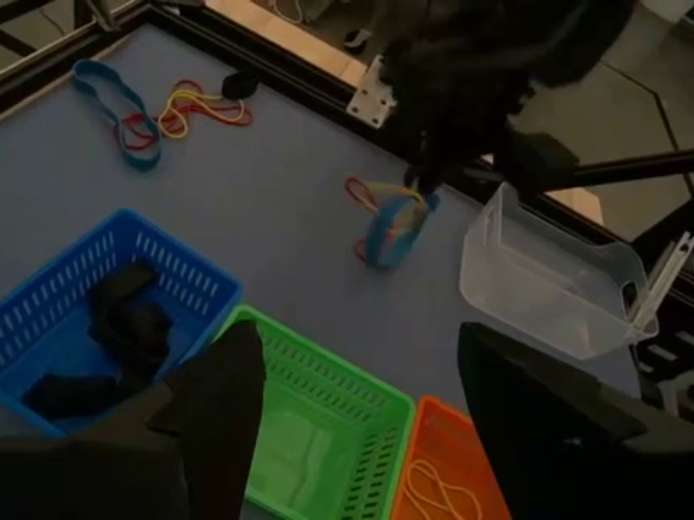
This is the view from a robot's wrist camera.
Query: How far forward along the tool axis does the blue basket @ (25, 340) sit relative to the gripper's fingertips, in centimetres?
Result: 18.2 cm
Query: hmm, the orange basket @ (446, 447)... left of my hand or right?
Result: right
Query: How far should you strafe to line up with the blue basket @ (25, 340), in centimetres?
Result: left by 21.3 cm
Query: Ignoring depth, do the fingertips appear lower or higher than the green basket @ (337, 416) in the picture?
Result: higher
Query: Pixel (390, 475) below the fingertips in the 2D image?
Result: yes
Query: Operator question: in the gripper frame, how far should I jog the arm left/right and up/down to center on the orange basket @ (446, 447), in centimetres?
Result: right by 8.8 cm, down by 21.0 cm
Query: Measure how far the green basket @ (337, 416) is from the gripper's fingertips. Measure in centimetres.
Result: 28.5 cm
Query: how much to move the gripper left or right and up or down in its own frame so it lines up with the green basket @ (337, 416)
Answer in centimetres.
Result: right by 0.1 cm, down by 18.8 cm
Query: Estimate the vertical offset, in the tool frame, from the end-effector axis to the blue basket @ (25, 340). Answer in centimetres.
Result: down by 10.1 cm
